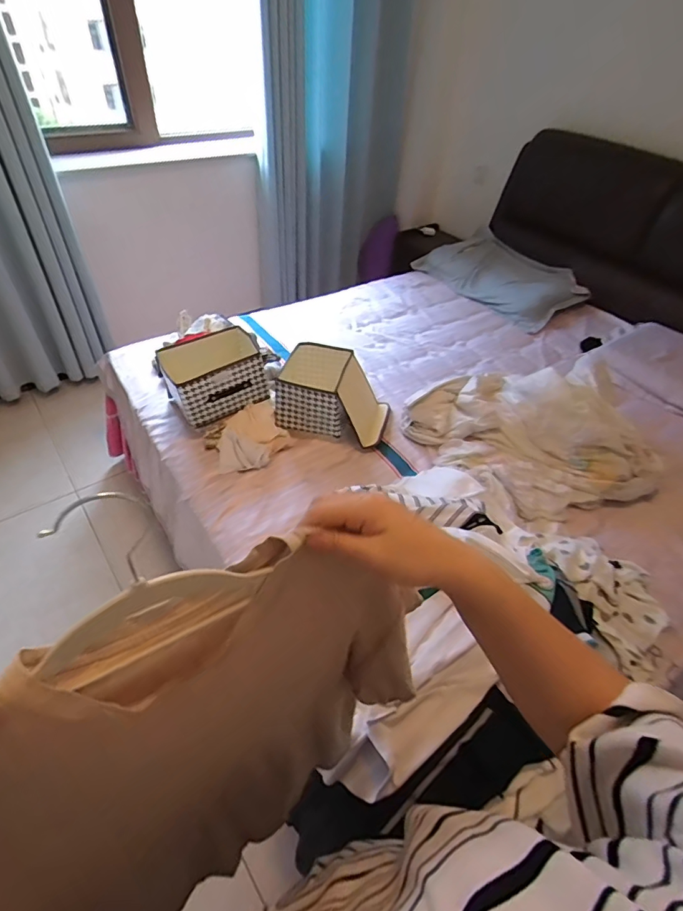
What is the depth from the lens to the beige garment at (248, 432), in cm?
133.3
